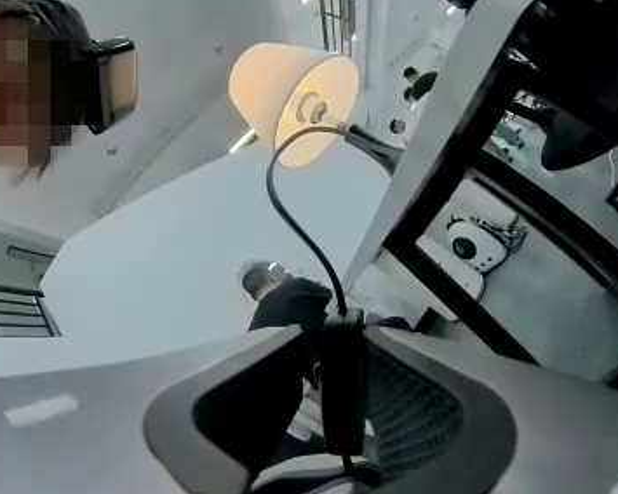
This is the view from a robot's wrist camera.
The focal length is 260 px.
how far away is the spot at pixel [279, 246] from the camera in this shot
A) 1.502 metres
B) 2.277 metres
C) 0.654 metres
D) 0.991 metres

B) 2.277 metres

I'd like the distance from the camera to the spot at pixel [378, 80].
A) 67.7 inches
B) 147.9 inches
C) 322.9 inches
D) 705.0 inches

B) 147.9 inches

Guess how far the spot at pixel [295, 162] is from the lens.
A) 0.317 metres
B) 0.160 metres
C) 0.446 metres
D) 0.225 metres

C) 0.446 metres

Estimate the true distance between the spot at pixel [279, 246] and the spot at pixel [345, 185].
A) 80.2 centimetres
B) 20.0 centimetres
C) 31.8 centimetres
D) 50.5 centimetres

A) 80.2 centimetres

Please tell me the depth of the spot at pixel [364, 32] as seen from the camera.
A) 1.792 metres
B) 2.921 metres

B) 2.921 metres

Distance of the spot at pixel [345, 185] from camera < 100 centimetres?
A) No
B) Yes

A) No

